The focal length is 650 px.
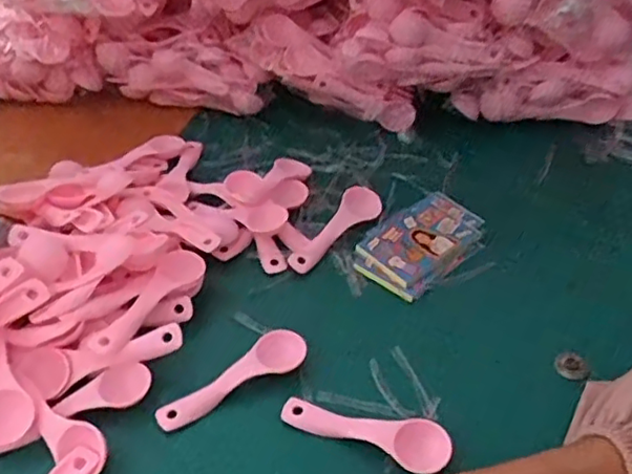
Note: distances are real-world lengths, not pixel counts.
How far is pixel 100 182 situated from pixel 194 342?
0.579 feet

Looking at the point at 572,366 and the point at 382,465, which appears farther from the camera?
the point at 572,366

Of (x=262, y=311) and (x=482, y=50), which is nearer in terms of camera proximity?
(x=262, y=311)

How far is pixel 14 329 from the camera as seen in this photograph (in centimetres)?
45.6

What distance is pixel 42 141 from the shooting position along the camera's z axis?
28.54 inches

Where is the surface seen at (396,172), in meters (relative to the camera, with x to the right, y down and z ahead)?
(0.079, -0.064, 0.643)

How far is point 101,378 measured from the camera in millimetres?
453

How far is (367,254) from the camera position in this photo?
21.49 inches

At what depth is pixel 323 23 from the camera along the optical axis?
688 mm

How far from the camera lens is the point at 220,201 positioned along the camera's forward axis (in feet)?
1.97

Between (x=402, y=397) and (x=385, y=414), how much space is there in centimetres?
1.7

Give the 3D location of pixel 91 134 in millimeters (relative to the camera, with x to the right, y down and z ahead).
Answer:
(-257, -117, 746)

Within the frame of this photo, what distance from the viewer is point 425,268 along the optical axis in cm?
53.0

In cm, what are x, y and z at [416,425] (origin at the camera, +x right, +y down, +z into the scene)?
(6.4, 12.1, 41.8)

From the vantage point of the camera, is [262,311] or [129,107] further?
[129,107]

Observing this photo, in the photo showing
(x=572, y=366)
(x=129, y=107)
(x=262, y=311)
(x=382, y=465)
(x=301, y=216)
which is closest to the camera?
(x=382, y=465)

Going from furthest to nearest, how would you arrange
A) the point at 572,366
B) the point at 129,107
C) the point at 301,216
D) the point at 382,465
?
the point at 129,107 → the point at 301,216 → the point at 572,366 → the point at 382,465

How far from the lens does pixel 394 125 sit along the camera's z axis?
685 mm

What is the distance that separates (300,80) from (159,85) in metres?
0.16

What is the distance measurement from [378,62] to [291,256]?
21.3 cm

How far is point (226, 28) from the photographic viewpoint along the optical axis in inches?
27.70

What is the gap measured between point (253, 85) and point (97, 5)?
170mm

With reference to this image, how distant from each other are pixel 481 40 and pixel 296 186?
22.0cm
